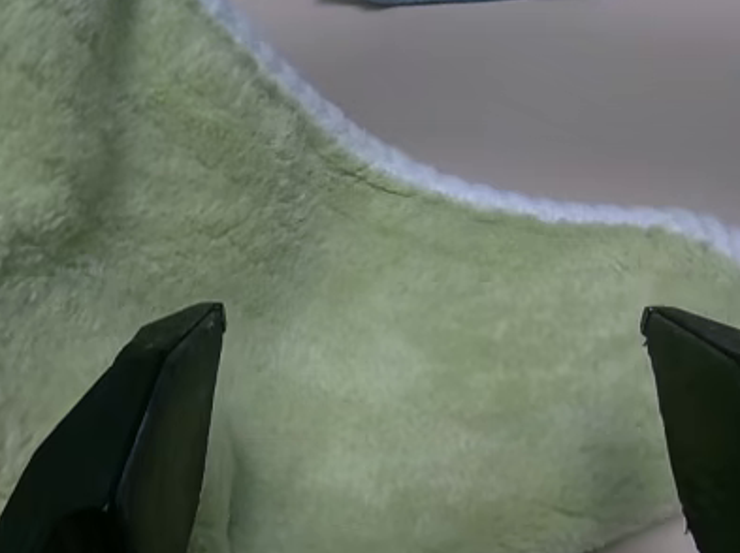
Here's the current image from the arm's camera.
### Estimate how far from the lens pixel (701,79) is.
Options: 0.284 m | 1.247 m | 0.595 m
0.284 m

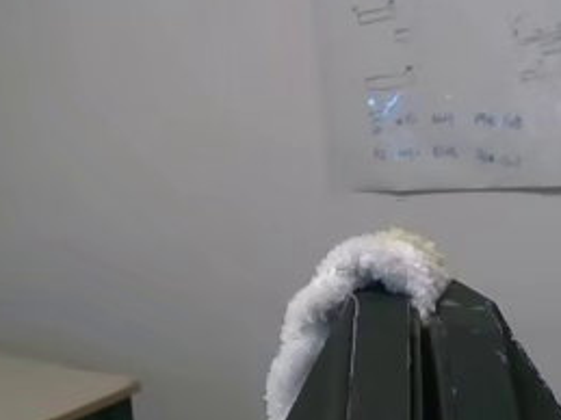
### Estimate how far from the lens pixel (141,63) is.
Options: 1.680 m | 1.102 m
1.680 m

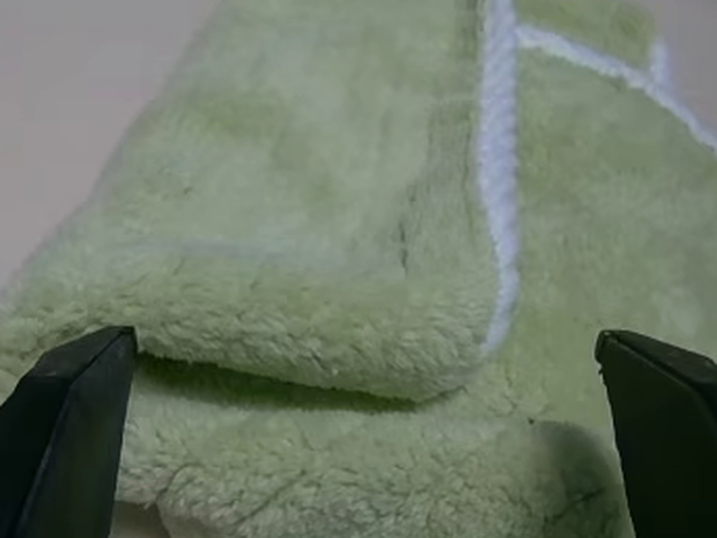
### Estimate how far from the lens pixel (470,3) is.
Options: 0.133 m | 0.068 m | 0.260 m | 0.035 m
0.260 m

